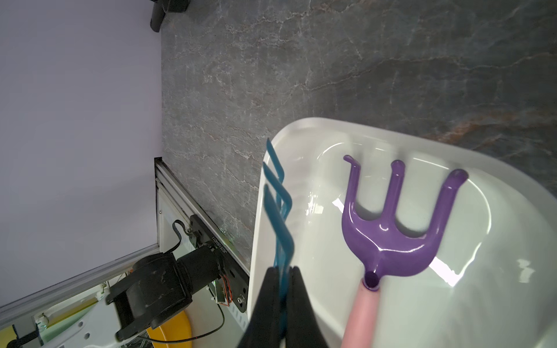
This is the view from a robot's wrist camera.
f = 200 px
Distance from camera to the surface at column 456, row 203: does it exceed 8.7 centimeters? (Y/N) Y
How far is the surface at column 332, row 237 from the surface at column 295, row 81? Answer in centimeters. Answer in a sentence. Measured point to point, the surface at column 332, row 237 and the surface at column 295, row 81 are 15.5 centimeters apart.
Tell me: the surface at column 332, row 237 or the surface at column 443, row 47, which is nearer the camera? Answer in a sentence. Comparing the surface at column 332, row 237 with the surface at column 443, row 47, the nearer to the camera is the surface at column 443, row 47.
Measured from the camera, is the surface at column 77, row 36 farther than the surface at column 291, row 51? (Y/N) Y
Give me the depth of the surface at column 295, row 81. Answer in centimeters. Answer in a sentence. Looking through the camera, the surface at column 295, row 81 is about 20.2 centimeters away.
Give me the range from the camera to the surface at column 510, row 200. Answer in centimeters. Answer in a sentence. From where the picture was taken, the surface at column 510, row 200 is about 11.8 centimeters away.
